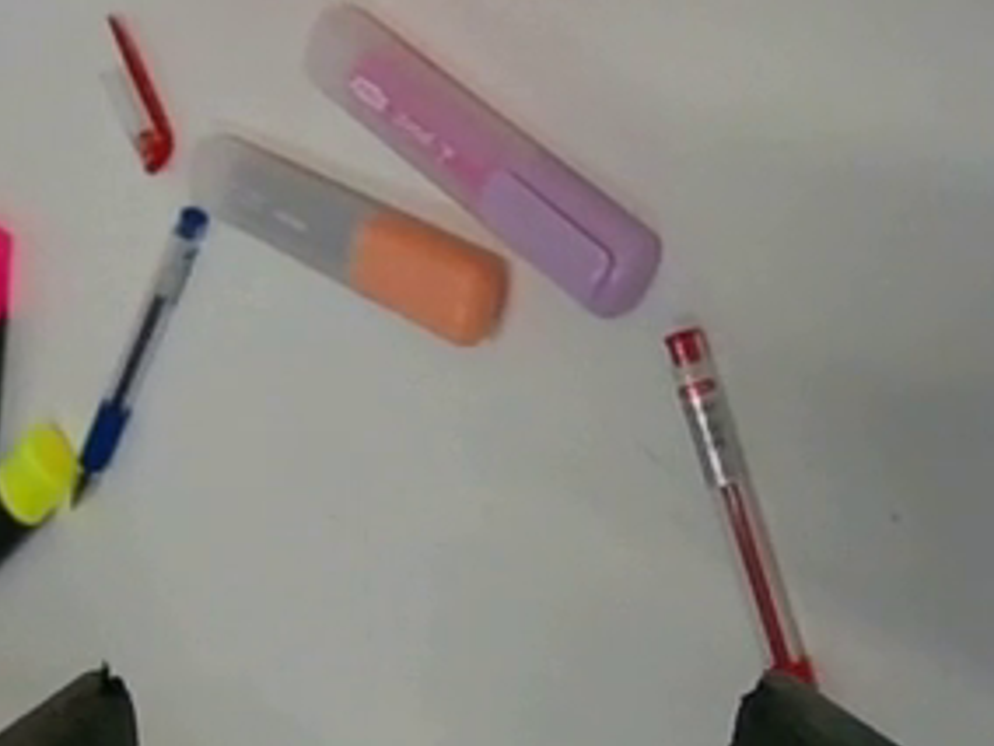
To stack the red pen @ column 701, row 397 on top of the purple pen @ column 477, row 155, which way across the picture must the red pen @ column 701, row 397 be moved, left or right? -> left
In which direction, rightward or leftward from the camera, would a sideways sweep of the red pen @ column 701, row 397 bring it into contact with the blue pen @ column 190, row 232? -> leftward
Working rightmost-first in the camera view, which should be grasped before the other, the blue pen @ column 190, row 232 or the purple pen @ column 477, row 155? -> the purple pen
